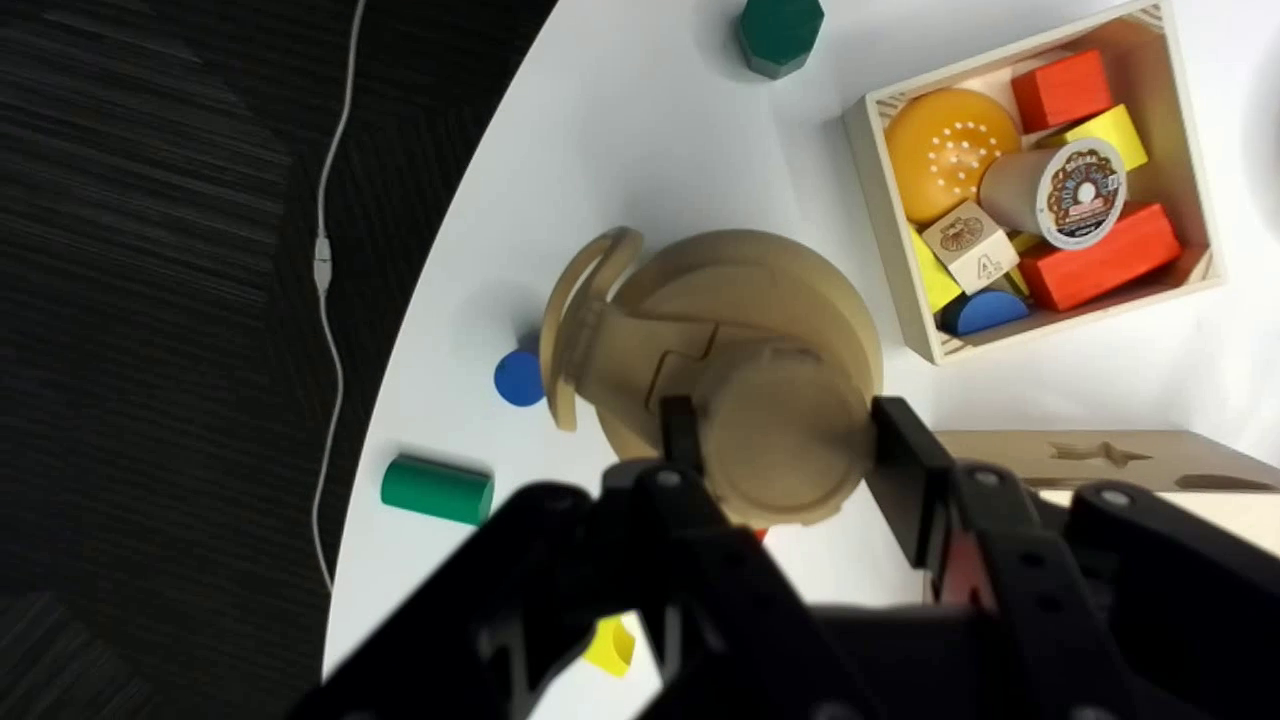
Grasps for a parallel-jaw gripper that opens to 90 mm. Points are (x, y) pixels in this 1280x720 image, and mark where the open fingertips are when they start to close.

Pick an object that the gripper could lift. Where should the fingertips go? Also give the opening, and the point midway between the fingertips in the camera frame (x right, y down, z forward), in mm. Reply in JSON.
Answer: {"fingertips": [[435, 522], [448, 448]], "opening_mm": 47, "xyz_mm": [-119, 73, 430]}

